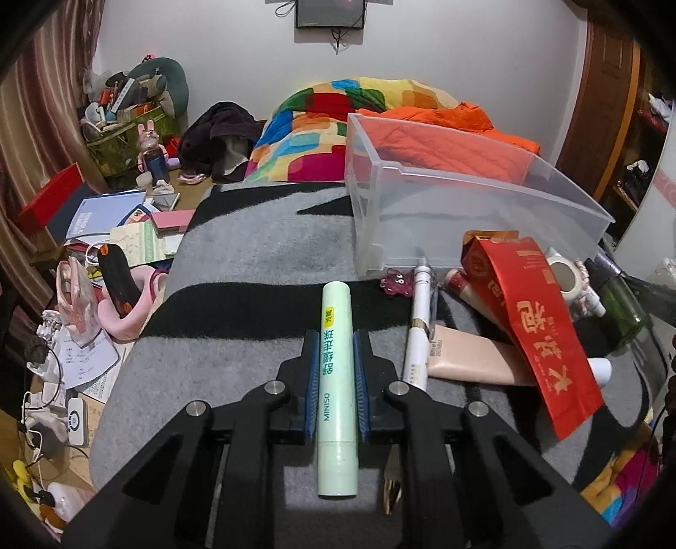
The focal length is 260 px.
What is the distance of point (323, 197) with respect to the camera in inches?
9.39

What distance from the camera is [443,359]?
119mm

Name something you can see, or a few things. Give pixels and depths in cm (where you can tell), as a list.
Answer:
- pale green MINISO tube (338, 304): 12.5 cm
- red packet (537, 321): 10.9 cm
- white pen (421, 330): 12.3 cm
- grey-and-black blanket (254, 254): 17.5 cm
- beige tube (473, 363): 11.5 cm
- clear plastic bin (465, 203)

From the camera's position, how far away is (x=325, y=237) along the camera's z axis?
0.190 m

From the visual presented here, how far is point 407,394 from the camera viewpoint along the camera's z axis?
71mm

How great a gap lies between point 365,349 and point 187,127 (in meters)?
2.012

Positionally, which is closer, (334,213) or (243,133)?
(334,213)

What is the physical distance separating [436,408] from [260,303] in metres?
0.111

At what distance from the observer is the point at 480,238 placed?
13.9 centimetres

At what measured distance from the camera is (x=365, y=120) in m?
0.237

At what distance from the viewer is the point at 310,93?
0.701m

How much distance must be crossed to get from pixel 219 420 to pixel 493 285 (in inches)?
5.54

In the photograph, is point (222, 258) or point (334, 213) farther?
point (334, 213)

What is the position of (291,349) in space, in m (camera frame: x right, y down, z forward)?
(-0.024, 0.039, 0.127)

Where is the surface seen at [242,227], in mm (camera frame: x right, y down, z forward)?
(-80, -38, 204)

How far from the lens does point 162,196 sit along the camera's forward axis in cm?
68.2

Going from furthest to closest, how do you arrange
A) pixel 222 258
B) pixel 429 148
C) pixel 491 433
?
pixel 429 148, pixel 222 258, pixel 491 433

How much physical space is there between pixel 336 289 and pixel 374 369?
0.179 feet
